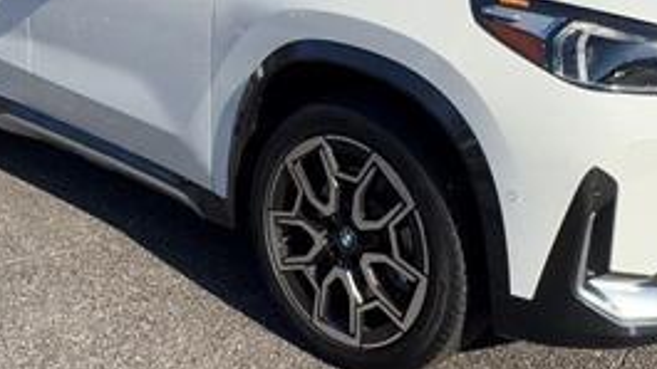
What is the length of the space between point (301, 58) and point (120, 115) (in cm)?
102

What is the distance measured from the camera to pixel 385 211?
2581 millimetres

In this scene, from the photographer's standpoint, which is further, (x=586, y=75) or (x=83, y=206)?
(x=83, y=206)

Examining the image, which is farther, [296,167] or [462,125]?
[296,167]

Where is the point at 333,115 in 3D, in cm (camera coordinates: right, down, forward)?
(2, -20, 257)

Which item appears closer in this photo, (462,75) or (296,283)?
(462,75)

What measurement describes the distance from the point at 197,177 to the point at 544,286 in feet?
4.29

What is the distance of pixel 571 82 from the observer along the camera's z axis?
212 cm

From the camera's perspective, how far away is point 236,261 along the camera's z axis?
3.54 metres

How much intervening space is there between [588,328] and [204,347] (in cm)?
122

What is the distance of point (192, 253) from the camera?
11.8ft

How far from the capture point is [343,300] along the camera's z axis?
278cm

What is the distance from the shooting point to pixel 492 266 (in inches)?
91.8

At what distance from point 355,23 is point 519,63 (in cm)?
49

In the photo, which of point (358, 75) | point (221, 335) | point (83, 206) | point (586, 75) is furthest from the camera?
point (83, 206)

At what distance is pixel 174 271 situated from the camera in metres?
3.44

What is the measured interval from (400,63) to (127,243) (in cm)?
172

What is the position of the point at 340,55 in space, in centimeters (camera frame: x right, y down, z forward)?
(3, -35, 248)

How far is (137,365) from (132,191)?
5.15 feet

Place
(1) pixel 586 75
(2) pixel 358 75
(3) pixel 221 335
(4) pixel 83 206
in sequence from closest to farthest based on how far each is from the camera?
(1) pixel 586 75 → (2) pixel 358 75 → (3) pixel 221 335 → (4) pixel 83 206

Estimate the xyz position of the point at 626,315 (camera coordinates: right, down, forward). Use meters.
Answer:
(0.71, 0.31, 2.21)

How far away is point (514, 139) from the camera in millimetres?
2183

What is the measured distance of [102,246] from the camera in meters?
3.65
